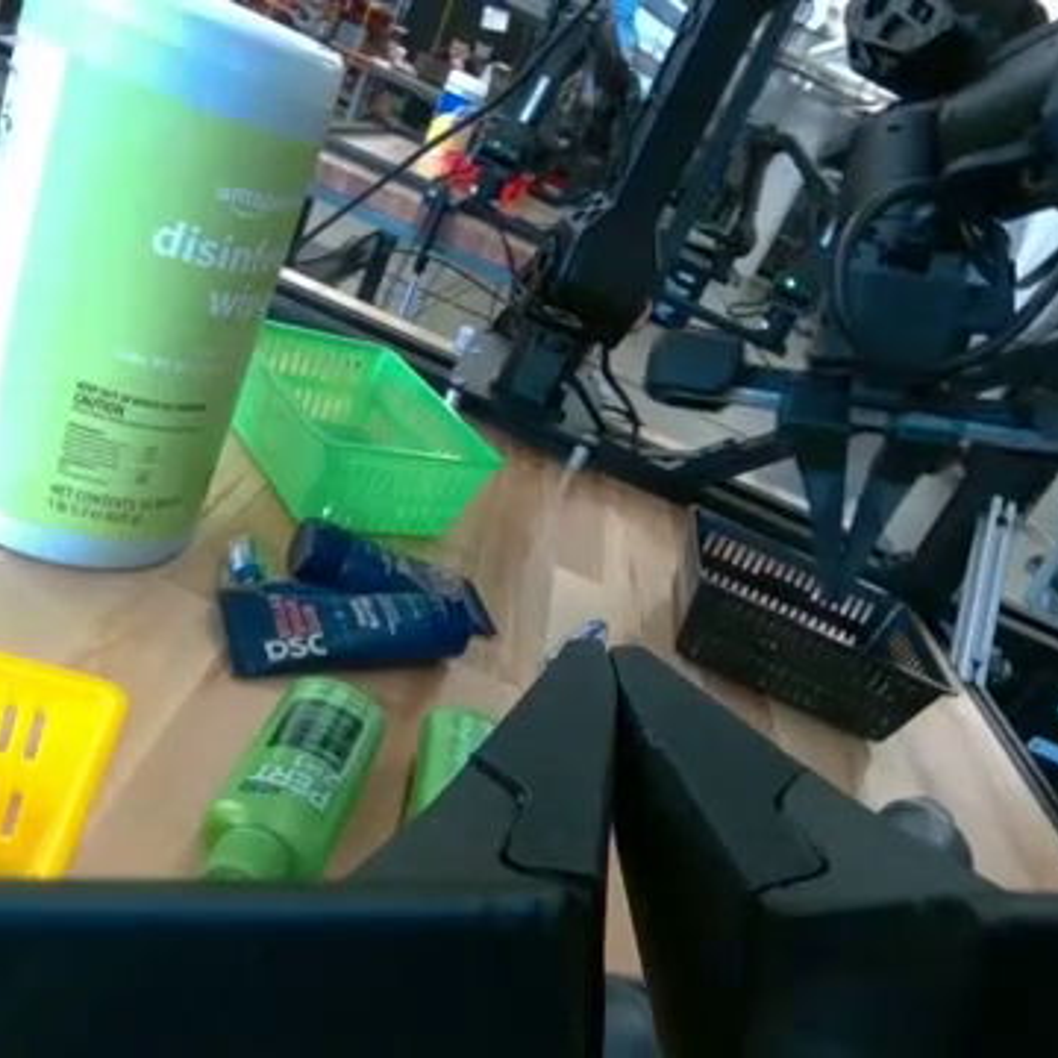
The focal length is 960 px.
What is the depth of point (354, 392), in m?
0.627
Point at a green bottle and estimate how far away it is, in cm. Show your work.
Location: (292, 792)
Opposite edges: (238, 762), (347, 813)
Span in the image = sqrt((347 - 238)^2 + (813 - 762)^2) = 120 px
Real span ≈ 3.8 cm
Depth = focal length * real span / span in the image = 960 * 3.8 / 120 = 30.4 cm
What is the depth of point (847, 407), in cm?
39.3
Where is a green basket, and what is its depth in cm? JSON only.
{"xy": [377, 465], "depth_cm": 48.5}
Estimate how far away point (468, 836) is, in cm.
6.3
